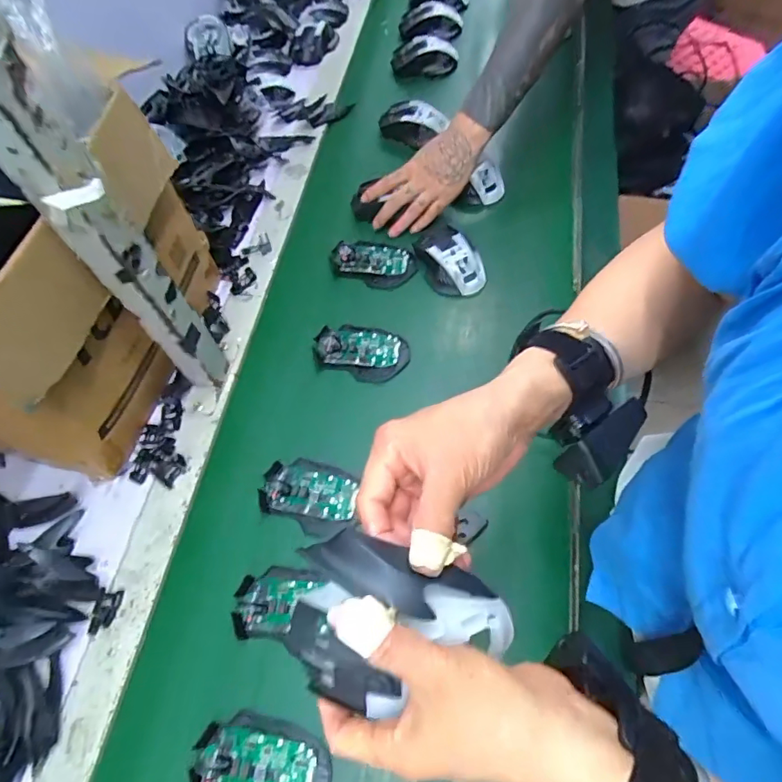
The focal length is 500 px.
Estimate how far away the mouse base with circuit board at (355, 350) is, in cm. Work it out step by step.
Opposite edges: (312, 346), (409, 361)
Real size: about 12.0 cm
Size in pixels = sqrt((409 - 312)^2 + (361 - 346)^2) = 98 px
Depth = focal length * real size / size in pixels = 500 * 12.0 / 98 = 61.2 cm
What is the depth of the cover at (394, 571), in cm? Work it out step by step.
Opposite edges: (336, 533), (497, 597)
Real size: about 8.9 cm
Size in pixels = sqrt((497 - 336)^2 + (597 - 533)^2) = 173 px
Depth = focal length * real size / size in pixels = 500 * 8.9 / 173 = 25.7 cm
